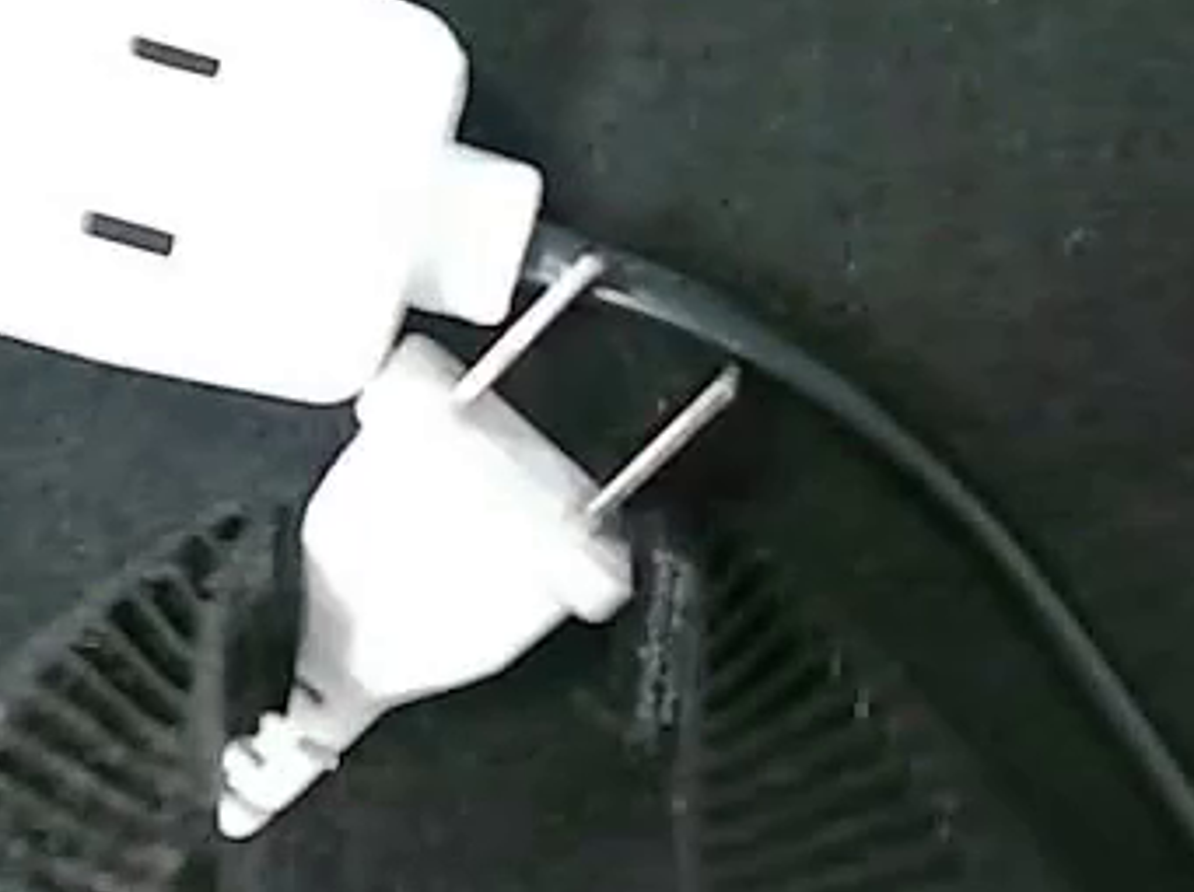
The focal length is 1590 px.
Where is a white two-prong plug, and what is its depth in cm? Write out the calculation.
Pixel: (456, 529)
Edges: (317, 497), (556, 622)
Size in pixels = sqrt((556 - 317)**2 + (622 - 497)**2) = 270 px
Real size ~ 1.9 cm
Distance = focal length * real size / size in pixels = 1590 * 1.9 / 270 = 11.2 cm
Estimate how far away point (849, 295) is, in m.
0.113
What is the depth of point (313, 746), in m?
0.118
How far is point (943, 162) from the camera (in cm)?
11.1
